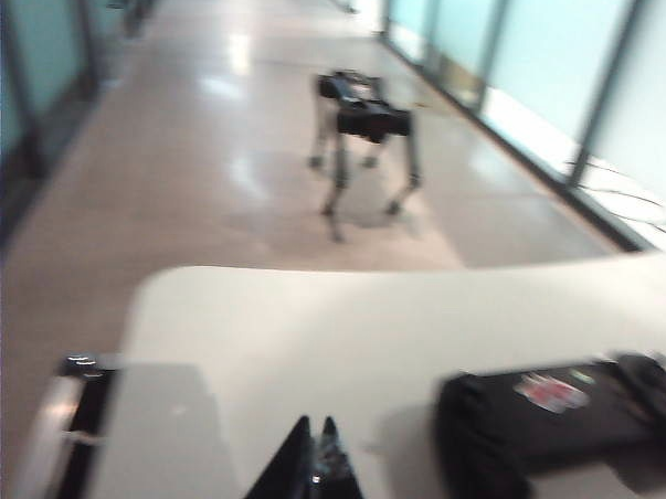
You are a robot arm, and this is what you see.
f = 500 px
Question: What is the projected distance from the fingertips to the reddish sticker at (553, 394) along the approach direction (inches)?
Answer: 9.2 inches.

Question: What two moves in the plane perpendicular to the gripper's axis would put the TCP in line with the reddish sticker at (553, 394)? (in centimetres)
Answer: Right by 16.3 centimetres; down by 23.3 centimetres.

